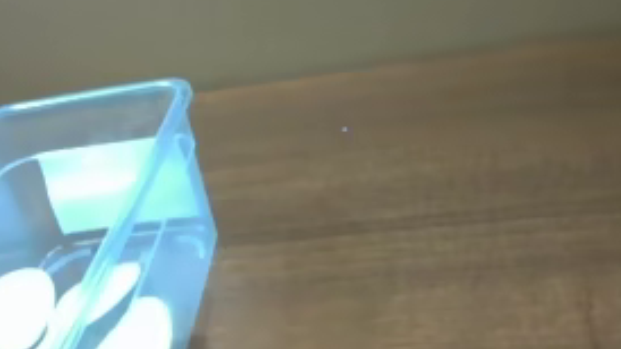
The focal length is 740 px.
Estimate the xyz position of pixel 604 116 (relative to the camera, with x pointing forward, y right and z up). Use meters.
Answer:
(0.474, 0.196, 0.038)

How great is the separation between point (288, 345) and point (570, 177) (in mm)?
193

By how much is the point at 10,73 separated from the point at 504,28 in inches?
17.16

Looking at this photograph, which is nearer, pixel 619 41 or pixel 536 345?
pixel 536 345

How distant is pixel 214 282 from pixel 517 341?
17.1 centimetres

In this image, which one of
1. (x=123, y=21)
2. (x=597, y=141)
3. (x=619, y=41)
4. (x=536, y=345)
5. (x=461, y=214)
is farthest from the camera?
(x=123, y=21)

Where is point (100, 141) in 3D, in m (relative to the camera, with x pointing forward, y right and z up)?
(0.435, -0.120, 0.020)

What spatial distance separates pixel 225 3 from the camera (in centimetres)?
61.1

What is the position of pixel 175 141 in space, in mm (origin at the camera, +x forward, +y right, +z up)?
(402, -71, 18)

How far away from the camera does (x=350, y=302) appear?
37.8 centimetres

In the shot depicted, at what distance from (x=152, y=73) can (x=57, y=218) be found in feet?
0.739

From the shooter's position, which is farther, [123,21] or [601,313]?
[123,21]

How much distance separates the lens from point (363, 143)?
20.16 inches

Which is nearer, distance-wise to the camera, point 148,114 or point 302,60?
point 148,114

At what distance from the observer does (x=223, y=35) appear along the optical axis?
2.057 feet

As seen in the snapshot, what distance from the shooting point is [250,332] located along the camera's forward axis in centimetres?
37.7

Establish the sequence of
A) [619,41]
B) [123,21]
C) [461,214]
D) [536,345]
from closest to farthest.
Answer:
[536,345] < [461,214] < [619,41] < [123,21]

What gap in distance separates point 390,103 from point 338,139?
5.9 centimetres

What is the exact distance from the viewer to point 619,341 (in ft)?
1.040

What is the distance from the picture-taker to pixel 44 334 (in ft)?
1.316

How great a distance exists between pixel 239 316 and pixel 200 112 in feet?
0.857

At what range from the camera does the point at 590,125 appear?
0.467 metres

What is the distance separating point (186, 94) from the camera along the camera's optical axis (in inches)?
15.88
